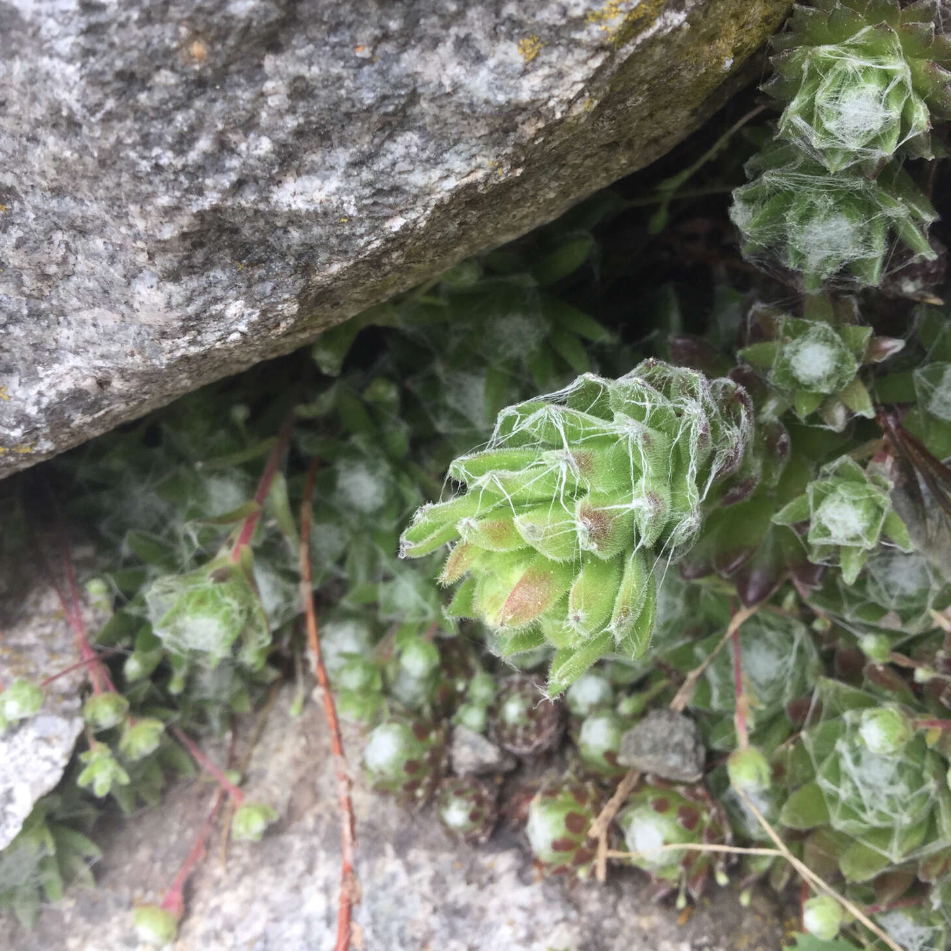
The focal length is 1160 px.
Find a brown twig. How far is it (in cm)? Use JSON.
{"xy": [634, 774], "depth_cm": 19.3}
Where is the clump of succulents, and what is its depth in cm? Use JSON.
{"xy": [583, 508], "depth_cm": 13.5}
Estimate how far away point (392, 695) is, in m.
0.204
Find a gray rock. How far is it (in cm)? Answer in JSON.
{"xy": [665, 747], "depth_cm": 18.8}
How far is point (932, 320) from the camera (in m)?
0.173
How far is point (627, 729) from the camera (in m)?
0.193
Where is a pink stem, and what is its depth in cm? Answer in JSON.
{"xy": [265, 485], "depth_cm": 19.3}
